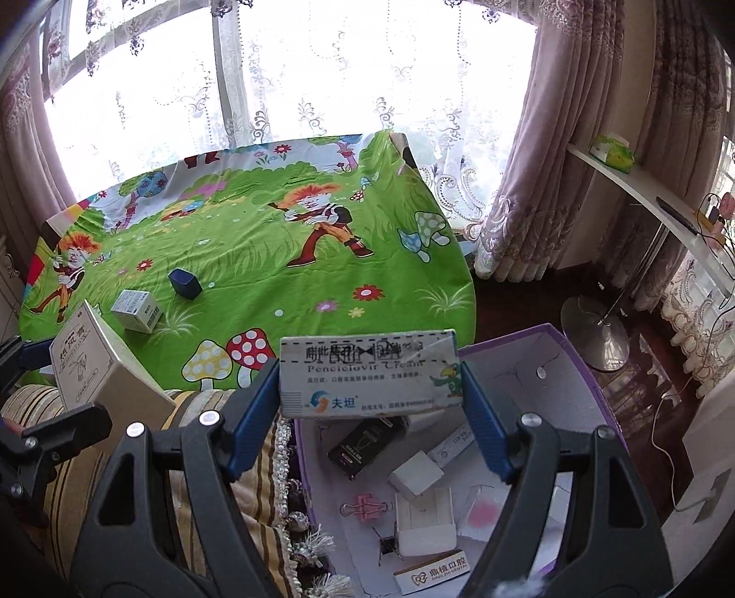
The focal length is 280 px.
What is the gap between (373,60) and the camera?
0.585 meters

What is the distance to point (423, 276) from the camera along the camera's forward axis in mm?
349

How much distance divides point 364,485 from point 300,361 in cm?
25.2

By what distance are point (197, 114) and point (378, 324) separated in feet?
2.636

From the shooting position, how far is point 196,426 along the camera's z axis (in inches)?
2.57

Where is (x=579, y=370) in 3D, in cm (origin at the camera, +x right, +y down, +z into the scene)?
(24.1, 9.9, 25.3)

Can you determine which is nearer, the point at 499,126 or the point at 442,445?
the point at 442,445

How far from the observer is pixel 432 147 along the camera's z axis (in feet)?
2.734

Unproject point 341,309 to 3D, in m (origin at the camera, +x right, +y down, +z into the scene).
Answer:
(-0.036, 0.027, 0.322)

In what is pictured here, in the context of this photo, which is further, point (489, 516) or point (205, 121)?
point (205, 121)

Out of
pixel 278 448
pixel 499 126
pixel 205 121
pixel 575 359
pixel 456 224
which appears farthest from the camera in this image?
pixel 456 224

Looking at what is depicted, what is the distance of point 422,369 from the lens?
107mm

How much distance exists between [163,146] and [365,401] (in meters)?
0.937

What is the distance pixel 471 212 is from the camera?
108.0cm

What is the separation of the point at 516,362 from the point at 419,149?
28.78 inches

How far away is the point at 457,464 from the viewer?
0.278 metres

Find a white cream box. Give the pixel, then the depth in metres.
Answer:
(367, 375), 0.104 metres

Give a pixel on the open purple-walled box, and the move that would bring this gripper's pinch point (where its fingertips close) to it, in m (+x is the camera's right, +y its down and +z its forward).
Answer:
(574, 363), offset (0.237, 0.055, 0.132)

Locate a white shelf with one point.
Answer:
(652, 202)

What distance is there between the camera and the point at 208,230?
45.0 centimetres
